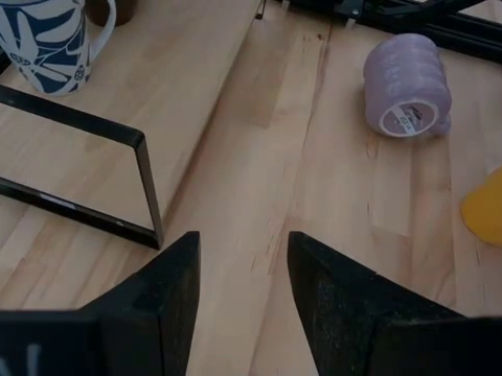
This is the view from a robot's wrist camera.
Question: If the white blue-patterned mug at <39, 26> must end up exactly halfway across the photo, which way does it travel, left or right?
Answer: right

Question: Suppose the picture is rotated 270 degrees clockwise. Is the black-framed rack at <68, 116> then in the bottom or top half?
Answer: bottom

